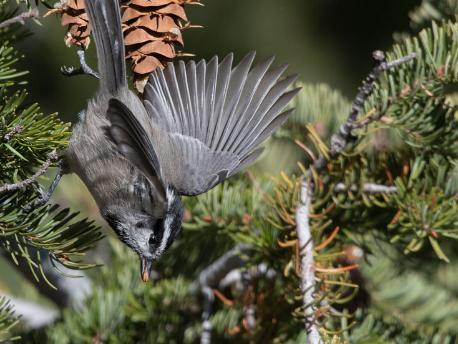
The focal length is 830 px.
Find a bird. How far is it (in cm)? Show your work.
Location: (168, 131)
Opposite edges: (101, 213), (248, 54)
Apparent size = sqrt((248 - 101)^2 + (213 - 54)^2) = 217 px
Actual size ≈ 9.8 cm
Distance from the camera = focal length * actual size / apparent size = 830 * 9.8 / 217 = 37.5 cm
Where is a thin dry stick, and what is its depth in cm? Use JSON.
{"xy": [309, 188], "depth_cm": 33.7}
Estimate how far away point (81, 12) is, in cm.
32.3
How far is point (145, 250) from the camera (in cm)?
35.7
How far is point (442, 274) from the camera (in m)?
0.454
